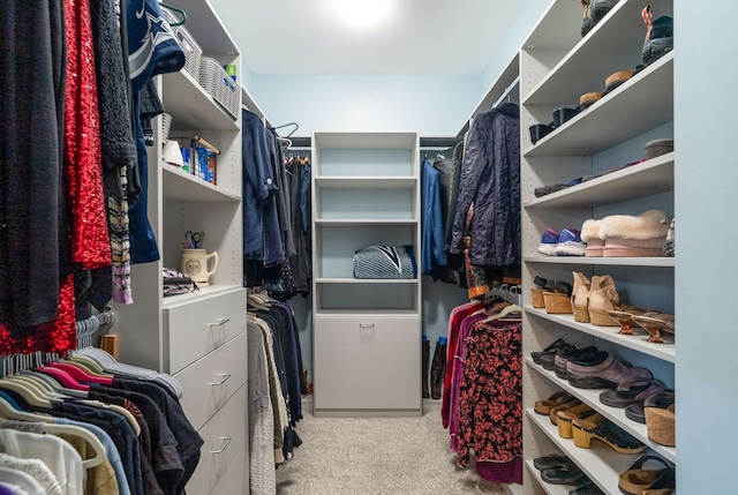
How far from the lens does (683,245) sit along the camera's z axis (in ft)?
2.54

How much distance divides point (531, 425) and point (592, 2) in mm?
1625

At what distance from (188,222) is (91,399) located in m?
0.96

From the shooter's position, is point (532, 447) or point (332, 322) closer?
point (532, 447)

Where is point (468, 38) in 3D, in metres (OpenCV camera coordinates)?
(0.67, -1.39, 2.39)

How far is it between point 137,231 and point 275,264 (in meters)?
1.08

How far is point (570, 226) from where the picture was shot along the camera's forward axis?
161 centimetres

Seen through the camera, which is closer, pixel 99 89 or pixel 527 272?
pixel 99 89

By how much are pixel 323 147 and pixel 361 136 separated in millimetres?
380

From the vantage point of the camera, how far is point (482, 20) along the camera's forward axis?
220 centimetres

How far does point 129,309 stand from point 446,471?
1737mm

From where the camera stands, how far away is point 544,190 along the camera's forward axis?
1.45 meters

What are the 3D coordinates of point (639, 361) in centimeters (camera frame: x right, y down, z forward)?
(99, 42, 131)

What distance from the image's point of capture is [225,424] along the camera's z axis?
1313mm

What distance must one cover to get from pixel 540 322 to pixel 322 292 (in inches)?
66.7

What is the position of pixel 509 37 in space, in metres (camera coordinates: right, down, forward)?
(0.90, -1.35, 2.30)

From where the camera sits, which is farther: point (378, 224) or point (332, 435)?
point (378, 224)

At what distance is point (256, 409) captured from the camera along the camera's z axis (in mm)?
1621

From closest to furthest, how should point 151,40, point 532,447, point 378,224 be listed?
1. point 151,40
2. point 532,447
3. point 378,224

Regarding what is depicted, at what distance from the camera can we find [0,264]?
1.52 feet

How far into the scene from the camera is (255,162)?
1692mm

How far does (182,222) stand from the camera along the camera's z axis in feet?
5.16

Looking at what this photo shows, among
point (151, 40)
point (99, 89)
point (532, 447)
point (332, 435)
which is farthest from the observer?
point (332, 435)
